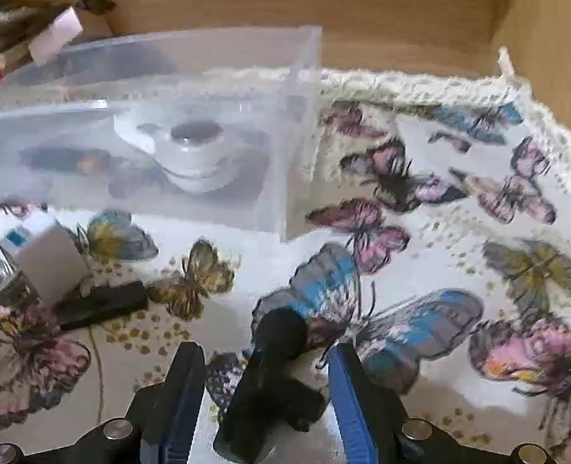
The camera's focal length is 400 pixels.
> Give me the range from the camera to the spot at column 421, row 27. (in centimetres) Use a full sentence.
The spot at column 421, row 27 appears at a camera distance of 36.9 centimetres.
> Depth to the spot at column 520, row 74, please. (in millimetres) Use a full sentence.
The spot at column 520, row 74 lies at roughly 297 millimetres from the camera.
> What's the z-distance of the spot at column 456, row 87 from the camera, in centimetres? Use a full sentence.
From where the picture was taken, the spot at column 456, row 87 is about 33.0 centimetres away.
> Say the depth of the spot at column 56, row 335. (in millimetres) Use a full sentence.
The depth of the spot at column 56, row 335 is 152 millimetres.
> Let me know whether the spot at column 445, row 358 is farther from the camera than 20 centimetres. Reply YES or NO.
NO.
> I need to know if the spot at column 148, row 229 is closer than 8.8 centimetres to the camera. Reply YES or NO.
NO.
